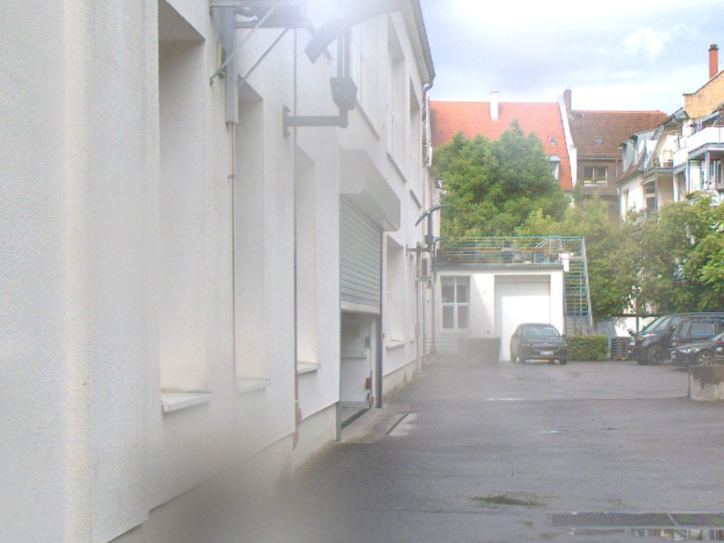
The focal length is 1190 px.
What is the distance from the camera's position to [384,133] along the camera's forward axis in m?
22.9

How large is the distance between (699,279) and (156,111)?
2047 inches

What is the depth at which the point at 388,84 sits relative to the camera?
1052 inches

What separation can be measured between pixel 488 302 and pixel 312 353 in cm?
3798

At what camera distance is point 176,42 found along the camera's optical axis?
8130mm

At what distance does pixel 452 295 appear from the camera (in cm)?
5198

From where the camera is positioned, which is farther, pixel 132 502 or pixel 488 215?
pixel 488 215

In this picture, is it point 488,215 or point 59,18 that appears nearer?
point 59,18

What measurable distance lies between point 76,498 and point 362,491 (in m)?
6.33

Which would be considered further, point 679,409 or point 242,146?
point 679,409

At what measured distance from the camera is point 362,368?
73.2ft

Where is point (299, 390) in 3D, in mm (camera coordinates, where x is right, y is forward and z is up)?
(-651, 12567, -1194)

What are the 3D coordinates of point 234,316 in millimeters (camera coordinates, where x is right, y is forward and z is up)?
(-915, 8656, -314)

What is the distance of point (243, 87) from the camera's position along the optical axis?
9.57m

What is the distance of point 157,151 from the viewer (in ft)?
22.4

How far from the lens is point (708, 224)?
57.8 meters

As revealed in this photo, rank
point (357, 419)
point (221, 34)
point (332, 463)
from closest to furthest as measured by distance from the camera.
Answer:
1. point (221, 34)
2. point (332, 463)
3. point (357, 419)

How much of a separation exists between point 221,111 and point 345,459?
20.6 feet

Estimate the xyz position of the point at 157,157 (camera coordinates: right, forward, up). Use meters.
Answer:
(-1.14, 6.78, 0.60)

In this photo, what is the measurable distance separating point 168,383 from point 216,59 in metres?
2.13

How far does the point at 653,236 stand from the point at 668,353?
14.3m

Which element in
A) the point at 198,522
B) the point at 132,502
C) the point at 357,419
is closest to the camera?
the point at 132,502

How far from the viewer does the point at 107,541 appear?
5506mm
